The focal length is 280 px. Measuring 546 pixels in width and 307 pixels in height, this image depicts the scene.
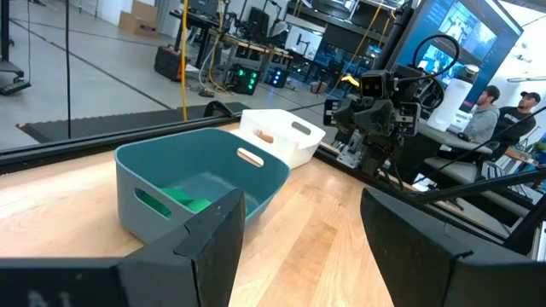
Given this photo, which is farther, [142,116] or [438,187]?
[142,116]

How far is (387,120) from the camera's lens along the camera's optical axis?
477 millimetres

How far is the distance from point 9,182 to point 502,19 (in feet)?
5.352

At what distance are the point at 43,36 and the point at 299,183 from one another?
444.7 centimetres

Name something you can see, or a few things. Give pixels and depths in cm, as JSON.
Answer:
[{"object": "teal bin", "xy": [200, 184], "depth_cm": 41.1}]

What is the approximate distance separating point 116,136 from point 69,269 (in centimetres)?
43.3

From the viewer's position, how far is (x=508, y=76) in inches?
147.70

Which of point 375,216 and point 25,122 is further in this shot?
point 25,122

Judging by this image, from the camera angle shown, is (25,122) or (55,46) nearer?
(25,122)

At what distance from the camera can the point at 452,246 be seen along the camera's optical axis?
61 millimetres

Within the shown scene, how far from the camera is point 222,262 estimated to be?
78 mm

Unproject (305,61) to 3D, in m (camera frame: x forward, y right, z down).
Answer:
(5.291, 0.585, -1.809)

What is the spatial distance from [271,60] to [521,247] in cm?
506.2

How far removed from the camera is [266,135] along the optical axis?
54.9 cm

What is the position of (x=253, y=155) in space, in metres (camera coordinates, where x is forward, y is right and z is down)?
(0.428, -0.033, -0.001)

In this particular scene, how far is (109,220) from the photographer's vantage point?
0.292 m

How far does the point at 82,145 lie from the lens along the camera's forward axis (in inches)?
14.26

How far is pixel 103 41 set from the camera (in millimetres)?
4354
